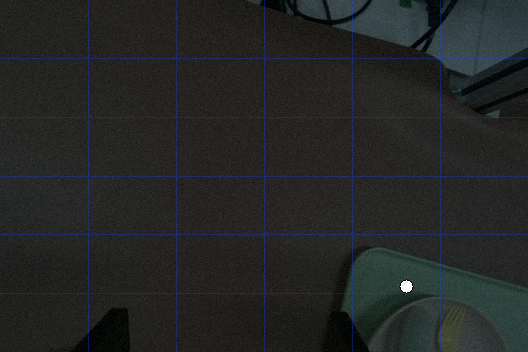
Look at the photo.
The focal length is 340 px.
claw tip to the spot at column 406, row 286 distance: 309 mm
